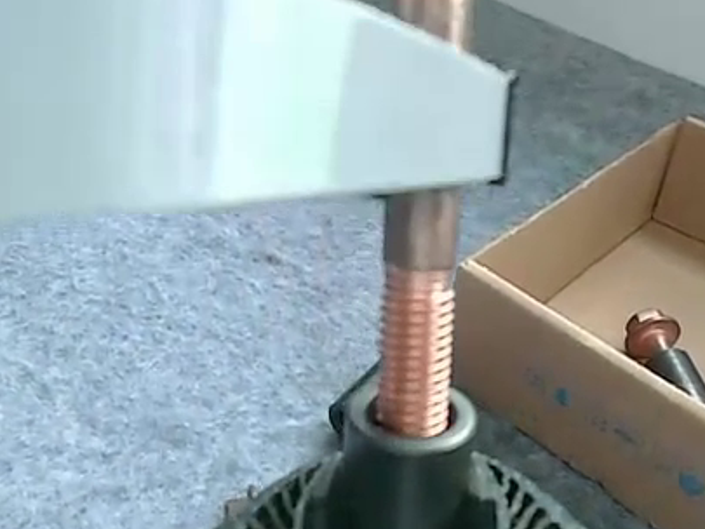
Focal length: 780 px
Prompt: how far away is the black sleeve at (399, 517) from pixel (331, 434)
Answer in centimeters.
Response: Around 15.7 cm.

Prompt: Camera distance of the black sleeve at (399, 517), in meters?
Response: Maybe 0.102 m.

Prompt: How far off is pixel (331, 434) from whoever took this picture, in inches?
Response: The camera is 10.1 in from pixel (331, 434).

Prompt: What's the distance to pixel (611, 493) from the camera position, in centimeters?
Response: Looks like 23.3 cm.

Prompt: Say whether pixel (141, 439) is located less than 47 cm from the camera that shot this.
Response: yep

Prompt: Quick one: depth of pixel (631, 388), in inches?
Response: Maybe 8.1 in.

